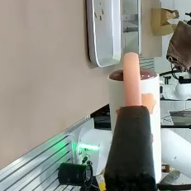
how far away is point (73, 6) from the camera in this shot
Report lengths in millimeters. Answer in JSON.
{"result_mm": 776}
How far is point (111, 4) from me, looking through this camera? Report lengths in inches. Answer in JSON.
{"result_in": 43}
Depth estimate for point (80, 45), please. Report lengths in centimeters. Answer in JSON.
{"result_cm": 83}
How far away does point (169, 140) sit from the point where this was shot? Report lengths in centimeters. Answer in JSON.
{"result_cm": 103}
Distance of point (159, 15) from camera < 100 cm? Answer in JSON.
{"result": false}
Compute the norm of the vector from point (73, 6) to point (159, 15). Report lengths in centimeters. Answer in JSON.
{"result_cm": 199}
